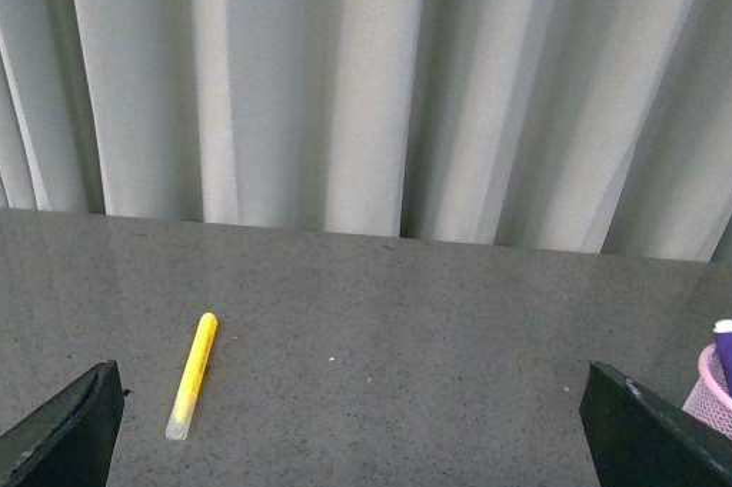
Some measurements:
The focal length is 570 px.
The gripper is lined up with the yellow marker seen at (177, 424) once it moves 3.6 inches left and 9.1 inches down.
The purple pen seen at (728, 332) sits 13.7 inches from the gripper's fingertips.
The approach depth from the fingertips to the yellow marker seen at (177, 424) is about 8.5 inches.
